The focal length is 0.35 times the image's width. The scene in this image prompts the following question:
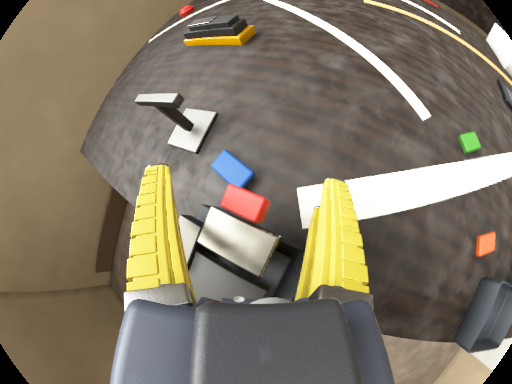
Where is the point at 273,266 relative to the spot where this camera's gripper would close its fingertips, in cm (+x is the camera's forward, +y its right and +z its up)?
(0.1, 2.3, -6.6)

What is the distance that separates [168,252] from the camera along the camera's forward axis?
0.211 ft

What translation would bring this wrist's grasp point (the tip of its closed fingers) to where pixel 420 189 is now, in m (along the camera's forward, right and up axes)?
(0.003, 0.204, 0.003)

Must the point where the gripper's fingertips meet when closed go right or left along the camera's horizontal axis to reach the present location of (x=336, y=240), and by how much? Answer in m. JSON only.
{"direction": "right", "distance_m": 0.047}

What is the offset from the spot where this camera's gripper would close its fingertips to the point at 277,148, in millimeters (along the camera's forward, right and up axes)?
(66, 33, 53)

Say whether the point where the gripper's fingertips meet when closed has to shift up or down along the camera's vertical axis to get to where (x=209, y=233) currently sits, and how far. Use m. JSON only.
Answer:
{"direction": "down", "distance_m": 0.034}

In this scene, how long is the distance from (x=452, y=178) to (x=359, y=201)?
0.516 ft

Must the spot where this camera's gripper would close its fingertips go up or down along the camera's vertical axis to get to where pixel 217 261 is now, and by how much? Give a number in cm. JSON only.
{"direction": "down", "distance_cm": 6.4}

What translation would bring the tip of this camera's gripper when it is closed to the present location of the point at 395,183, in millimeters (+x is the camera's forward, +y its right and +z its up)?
(15, 167, 9)

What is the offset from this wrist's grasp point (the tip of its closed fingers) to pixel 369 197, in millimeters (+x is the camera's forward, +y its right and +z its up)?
(23, 132, -6)

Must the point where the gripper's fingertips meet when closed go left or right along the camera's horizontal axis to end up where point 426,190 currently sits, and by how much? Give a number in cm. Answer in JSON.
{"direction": "right", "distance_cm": 21.4}

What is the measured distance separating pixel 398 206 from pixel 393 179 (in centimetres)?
3.2

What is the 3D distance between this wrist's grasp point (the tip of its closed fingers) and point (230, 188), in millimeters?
25

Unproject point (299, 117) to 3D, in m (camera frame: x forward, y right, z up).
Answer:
(0.213, 0.056, 0.096)

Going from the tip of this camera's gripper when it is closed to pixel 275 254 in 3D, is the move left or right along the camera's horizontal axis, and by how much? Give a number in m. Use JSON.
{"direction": "right", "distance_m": 0.024}

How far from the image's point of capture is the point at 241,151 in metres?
0.226

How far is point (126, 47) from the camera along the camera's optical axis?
74.5cm

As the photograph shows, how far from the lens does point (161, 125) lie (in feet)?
0.937

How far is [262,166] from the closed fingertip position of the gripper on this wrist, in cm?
7.5
